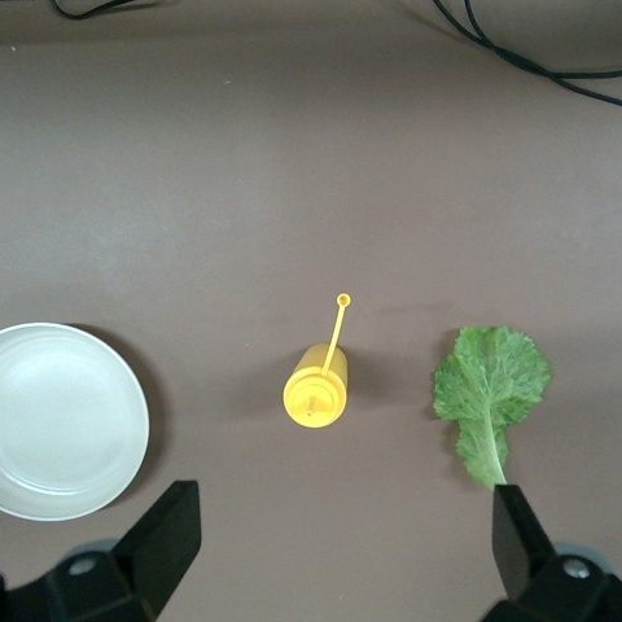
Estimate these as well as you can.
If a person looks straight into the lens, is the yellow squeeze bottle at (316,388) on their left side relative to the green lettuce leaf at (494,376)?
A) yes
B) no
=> B) no
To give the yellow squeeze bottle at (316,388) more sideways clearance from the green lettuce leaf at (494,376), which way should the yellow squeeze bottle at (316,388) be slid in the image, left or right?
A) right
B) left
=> B) left
